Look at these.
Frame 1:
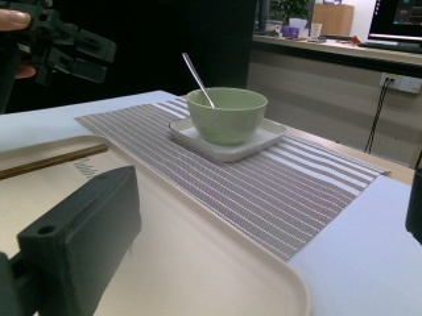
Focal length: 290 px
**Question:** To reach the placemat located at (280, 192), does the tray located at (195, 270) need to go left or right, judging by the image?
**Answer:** Right

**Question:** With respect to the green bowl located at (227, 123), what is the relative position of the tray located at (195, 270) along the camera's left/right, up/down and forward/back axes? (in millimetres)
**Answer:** Left: 12 millimetres, down: 134 millimetres, back: 169 millimetres

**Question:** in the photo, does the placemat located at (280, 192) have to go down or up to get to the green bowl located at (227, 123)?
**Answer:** Up

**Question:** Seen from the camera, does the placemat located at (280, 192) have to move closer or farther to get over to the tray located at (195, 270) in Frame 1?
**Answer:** Closer

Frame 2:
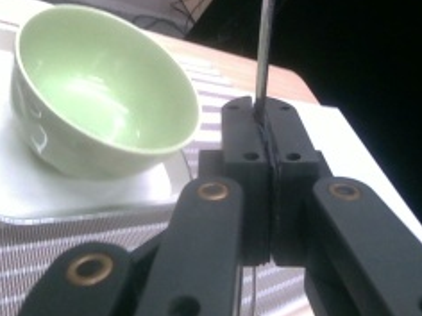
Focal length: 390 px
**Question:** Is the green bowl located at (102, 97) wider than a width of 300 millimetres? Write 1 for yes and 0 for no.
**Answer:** 0

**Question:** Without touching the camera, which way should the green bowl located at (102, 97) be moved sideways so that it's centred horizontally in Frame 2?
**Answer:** Right

